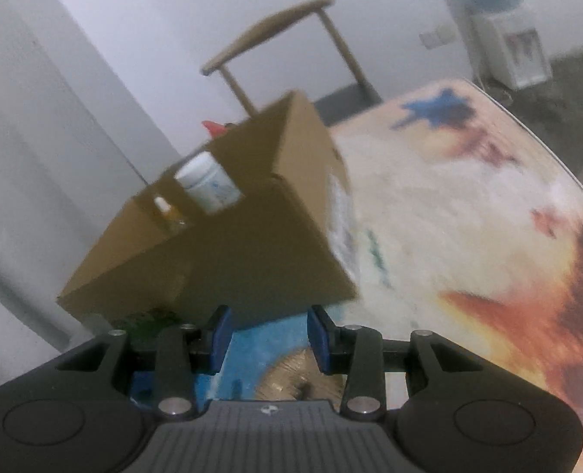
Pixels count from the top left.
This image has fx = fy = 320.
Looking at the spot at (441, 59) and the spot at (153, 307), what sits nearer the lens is the spot at (153, 307).
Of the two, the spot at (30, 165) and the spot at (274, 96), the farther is the spot at (274, 96).
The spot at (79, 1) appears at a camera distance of 883 mm.
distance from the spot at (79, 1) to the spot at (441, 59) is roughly 1702 mm
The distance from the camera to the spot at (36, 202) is 974 mm.
